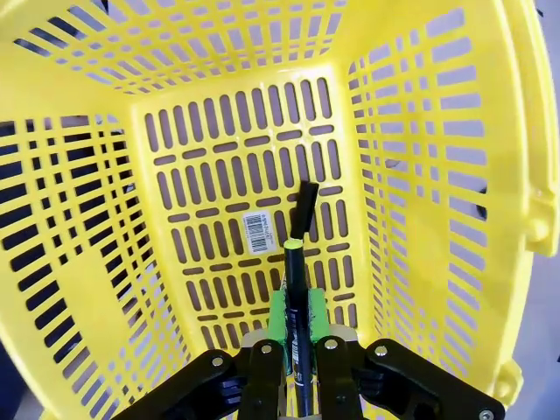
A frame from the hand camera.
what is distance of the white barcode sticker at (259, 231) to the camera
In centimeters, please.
It's 28.0 centimeters away.
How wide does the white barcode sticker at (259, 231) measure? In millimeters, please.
Probably around 24 millimeters.
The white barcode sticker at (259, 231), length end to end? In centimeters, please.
Around 3.9 centimeters, longest side.
